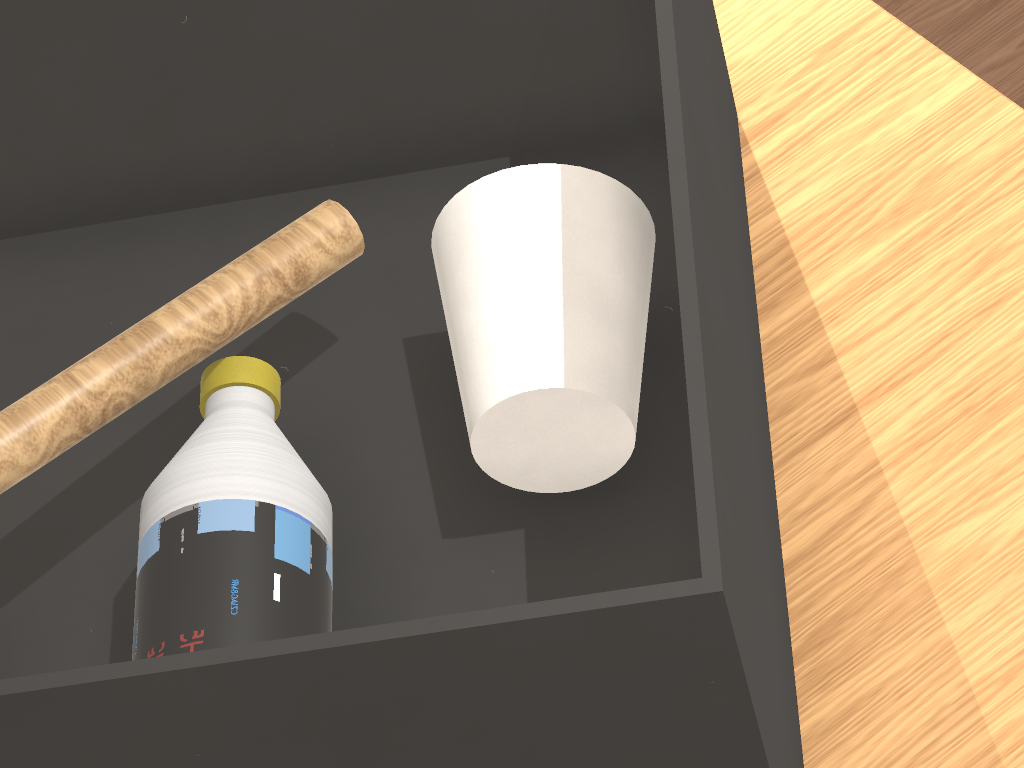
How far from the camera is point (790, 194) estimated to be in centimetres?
131.5

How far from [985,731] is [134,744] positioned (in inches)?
12.52

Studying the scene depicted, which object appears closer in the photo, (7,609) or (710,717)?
(710,717)

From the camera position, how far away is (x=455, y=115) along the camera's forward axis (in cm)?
133.6

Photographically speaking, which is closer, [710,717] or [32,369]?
[710,717]

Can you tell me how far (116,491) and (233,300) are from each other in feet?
0.326

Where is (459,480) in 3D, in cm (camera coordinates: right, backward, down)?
(-2.0, -125.2, 3.6)

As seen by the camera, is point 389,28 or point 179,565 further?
point 389,28

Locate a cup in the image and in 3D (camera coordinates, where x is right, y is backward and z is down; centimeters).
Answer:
[547, 320], at (1.3, -119.3, -2.3)

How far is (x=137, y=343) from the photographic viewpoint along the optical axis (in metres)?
1.217

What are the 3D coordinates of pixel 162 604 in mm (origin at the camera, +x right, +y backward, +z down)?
(-121, -1158, 76)

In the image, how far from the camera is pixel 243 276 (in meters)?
1.240

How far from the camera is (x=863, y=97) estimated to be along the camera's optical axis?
1340 mm

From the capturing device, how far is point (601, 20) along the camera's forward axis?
4.262 ft

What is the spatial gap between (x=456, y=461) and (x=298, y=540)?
10.0cm

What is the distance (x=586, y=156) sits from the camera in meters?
1.346

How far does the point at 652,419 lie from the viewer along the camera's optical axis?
4.108ft

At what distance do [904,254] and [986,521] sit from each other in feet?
0.438
